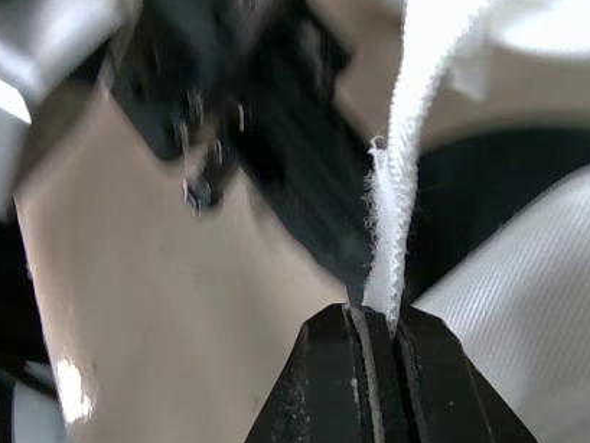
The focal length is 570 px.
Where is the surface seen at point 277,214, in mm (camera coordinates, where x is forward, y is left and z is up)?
(147, 4, 2)

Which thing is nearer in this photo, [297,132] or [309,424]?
[309,424]

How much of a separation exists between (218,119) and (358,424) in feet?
0.320

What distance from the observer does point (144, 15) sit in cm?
12.8

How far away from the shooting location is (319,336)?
0.242ft

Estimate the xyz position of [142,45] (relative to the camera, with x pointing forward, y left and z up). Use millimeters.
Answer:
(134, 35, 40)

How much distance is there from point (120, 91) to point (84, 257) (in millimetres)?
160

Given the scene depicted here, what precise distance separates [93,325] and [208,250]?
0.077m

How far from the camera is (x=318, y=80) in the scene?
145 millimetres

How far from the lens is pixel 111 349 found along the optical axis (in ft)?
0.848

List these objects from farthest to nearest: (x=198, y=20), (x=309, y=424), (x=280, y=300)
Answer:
(x=280, y=300) > (x=198, y=20) > (x=309, y=424)

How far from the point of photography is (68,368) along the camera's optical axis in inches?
10.60

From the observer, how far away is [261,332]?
0.211 metres

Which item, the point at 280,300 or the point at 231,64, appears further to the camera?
the point at 280,300

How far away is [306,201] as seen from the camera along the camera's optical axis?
0.453ft

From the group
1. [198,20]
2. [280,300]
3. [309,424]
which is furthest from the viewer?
[280,300]

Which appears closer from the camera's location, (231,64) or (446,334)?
(446,334)

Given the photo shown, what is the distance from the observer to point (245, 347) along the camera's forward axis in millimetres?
214

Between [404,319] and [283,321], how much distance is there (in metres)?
0.131

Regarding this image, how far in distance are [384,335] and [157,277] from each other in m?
0.192

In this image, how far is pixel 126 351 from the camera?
0.253 m

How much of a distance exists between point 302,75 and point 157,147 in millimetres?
41

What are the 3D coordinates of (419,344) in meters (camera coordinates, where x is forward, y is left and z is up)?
(0.071, -0.016, -0.016)
